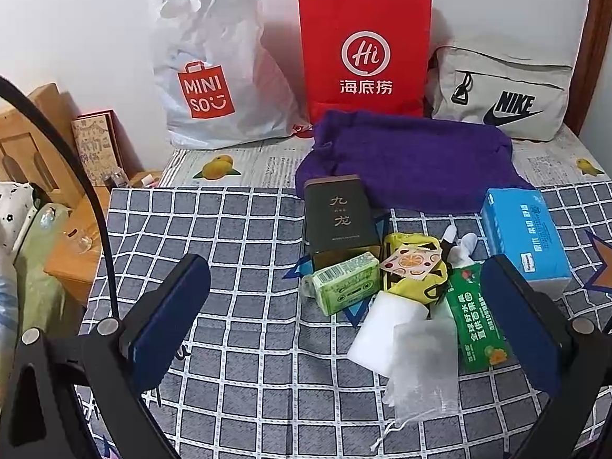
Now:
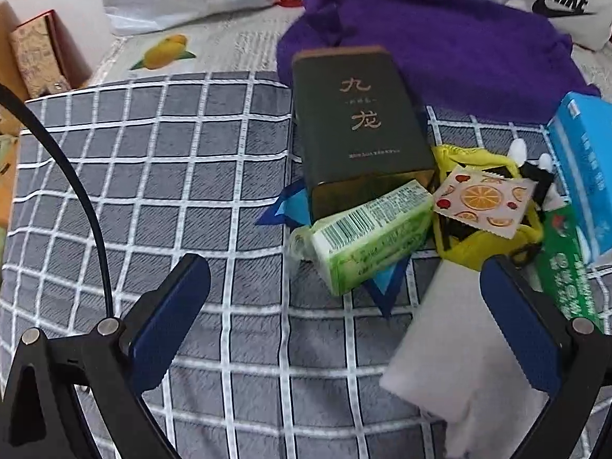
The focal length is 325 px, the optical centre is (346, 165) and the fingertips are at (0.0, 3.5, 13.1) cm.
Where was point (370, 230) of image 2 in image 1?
[341, 275]
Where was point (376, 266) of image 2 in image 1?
[347, 297]
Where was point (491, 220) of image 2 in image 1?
[412, 272]
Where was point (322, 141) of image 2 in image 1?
[318, 231]
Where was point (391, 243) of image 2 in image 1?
[353, 283]
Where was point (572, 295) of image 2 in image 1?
[476, 318]
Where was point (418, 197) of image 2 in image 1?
[368, 259]
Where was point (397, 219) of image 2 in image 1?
[355, 270]
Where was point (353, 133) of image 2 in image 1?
[335, 227]
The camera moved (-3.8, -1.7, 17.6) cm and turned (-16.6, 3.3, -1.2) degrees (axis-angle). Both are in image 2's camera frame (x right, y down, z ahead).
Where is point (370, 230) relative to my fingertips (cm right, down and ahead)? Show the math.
Match in image 1: (341, 275)
Lens distortion: too large to triangulate
Depth by eye ≈ 16.8 cm
Right of the camera ≈ 1.3 cm
Down from the camera ≈ 3.5 cm
Offset = (right, down, depth) − fingertips = (1.3, 3.5, 16.8) − (0.0, 3.5, 13.1) = (1.3, 0.0, 3.7) cm
If I closed now, would that point be between the fingertips? no
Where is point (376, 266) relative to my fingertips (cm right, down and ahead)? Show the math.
Match in image 1: (347, 297)
Lens distortion: too large to triangulate
Depth by eye ≈ 18.6 cm
Right of the camera ≈ 1.8 cm
Down from the camera ≈ 6.0 cm
Offset = (right, down, depth) − fingertips = (1.8, 6.0, 18.6) − (0.0, 3.5, 13.1) = (1.8, 2.5, 5.5) cm
If I closed now, would that point be between the fingertips? no
